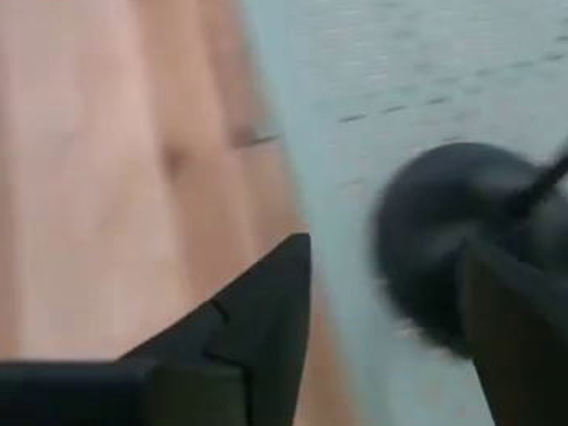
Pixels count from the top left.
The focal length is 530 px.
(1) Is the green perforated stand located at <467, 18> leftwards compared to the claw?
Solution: No.
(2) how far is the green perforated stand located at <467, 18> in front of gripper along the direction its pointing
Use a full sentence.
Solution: Looking down the gripper's axis, the fingertips are behind the green perforated stand located at <467, 18> by 0.121 m.
